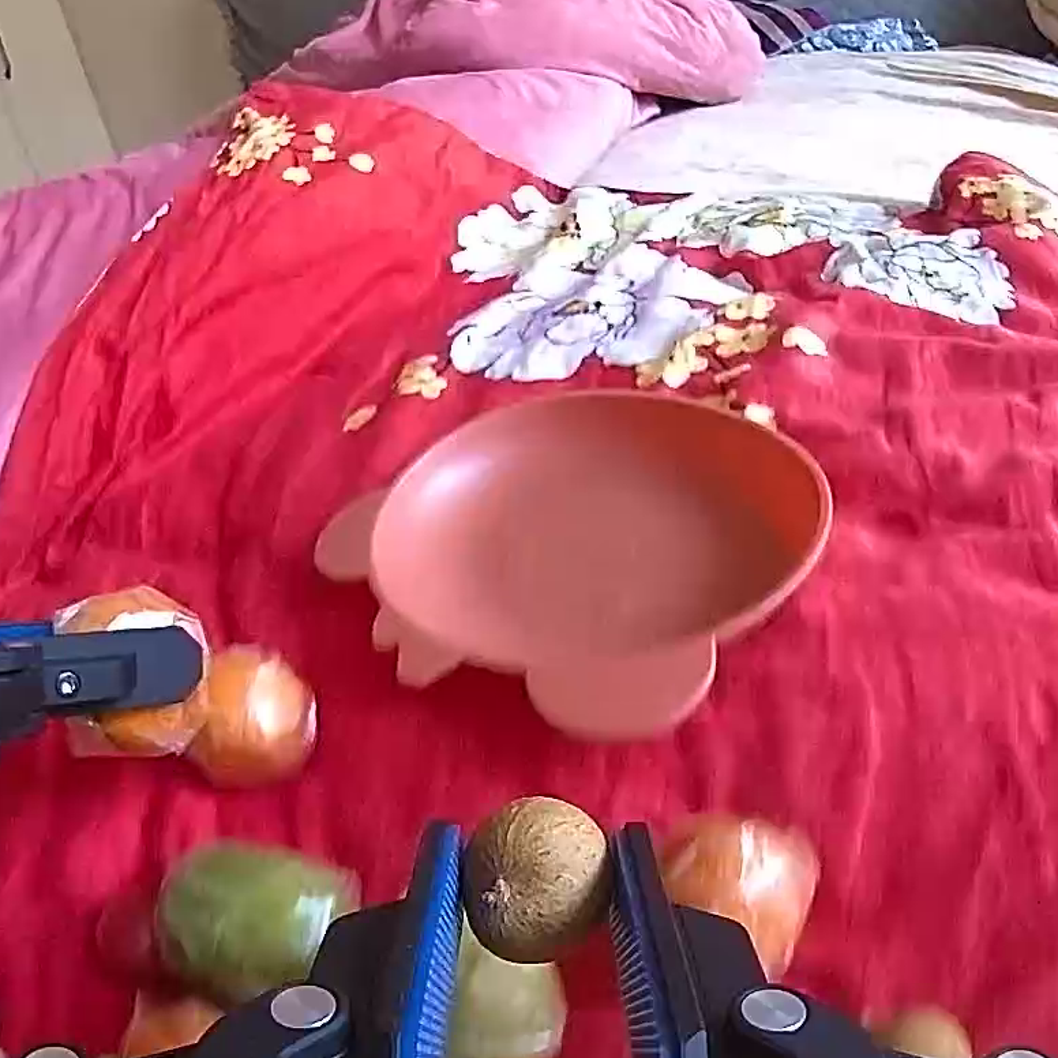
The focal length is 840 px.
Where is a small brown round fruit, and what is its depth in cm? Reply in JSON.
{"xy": [536, 877], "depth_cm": 11.0}
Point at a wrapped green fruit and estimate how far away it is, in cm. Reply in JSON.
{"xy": [252, 925], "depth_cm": 18.1}
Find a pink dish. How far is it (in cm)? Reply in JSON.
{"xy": [599, 551], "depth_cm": 27.8}
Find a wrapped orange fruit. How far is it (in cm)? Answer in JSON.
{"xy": [743, 877], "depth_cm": 15.7}
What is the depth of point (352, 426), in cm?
36.9
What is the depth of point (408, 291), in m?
0.492
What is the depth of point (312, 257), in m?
0.450
